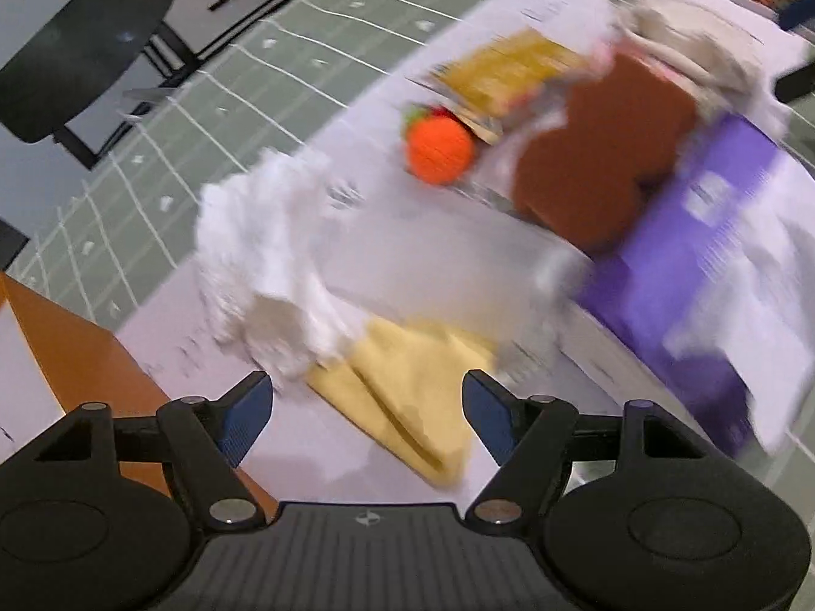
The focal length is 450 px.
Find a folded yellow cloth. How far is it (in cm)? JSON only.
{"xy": [414, 383], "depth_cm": 22.7}
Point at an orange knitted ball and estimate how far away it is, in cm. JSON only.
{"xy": [438, 146], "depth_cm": 26.2}
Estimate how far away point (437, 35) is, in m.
0.361
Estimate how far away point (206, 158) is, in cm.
37.9
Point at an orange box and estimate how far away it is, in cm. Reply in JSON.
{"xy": [80, 352], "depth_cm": 24.0}
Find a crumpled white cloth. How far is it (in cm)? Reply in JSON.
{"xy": [268, 255], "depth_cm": 21.3}
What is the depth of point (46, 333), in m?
0.221
